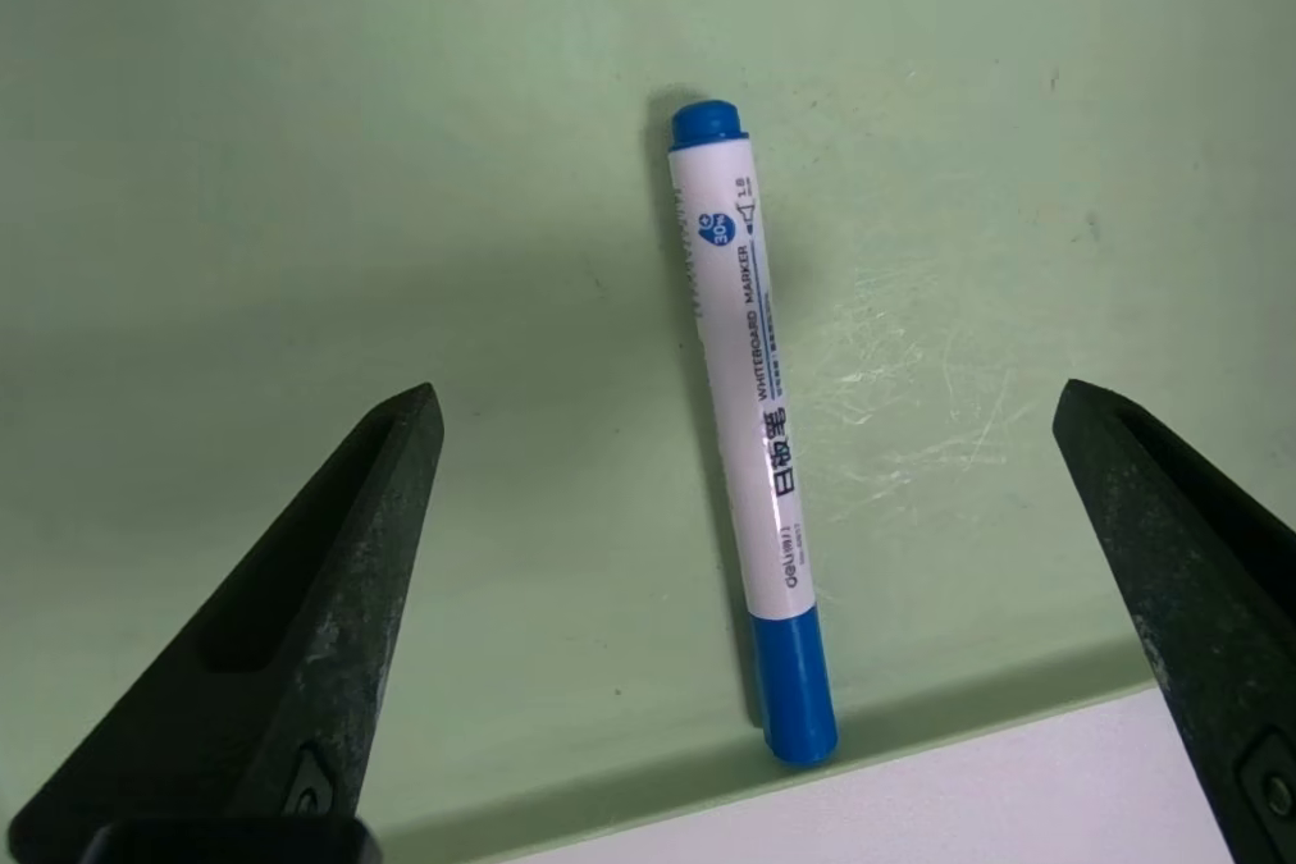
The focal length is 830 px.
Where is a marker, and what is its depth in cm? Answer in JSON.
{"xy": [710, 158], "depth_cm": 15.5}
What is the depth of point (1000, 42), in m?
0.172
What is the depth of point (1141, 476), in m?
0.098
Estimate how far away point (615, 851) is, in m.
0.209
